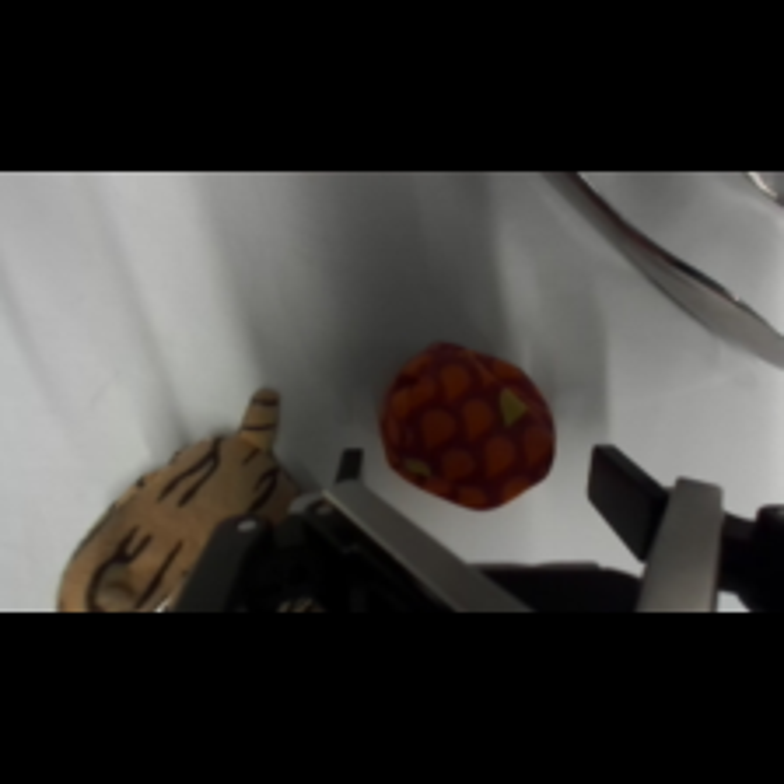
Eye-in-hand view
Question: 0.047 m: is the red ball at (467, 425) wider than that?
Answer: yes

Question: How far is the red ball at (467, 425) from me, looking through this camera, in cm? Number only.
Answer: 15.0

